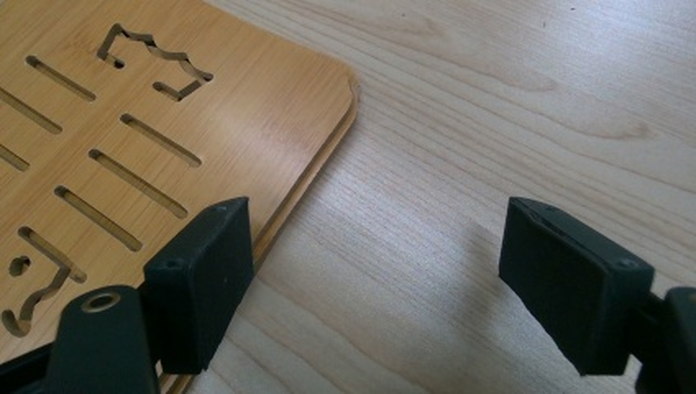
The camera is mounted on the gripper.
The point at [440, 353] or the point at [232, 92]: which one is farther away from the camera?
The point at [232, 92].
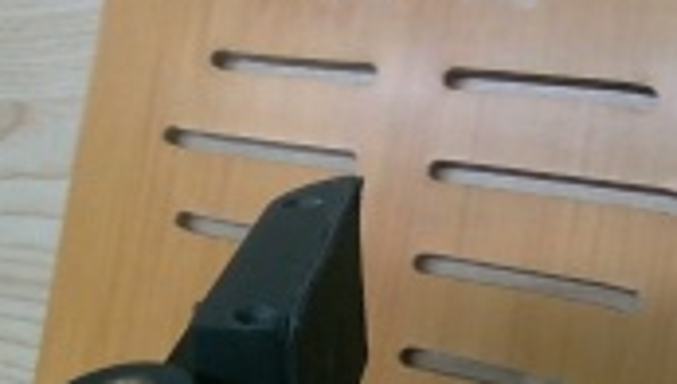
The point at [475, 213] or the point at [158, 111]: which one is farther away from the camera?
The point at [158, 111].
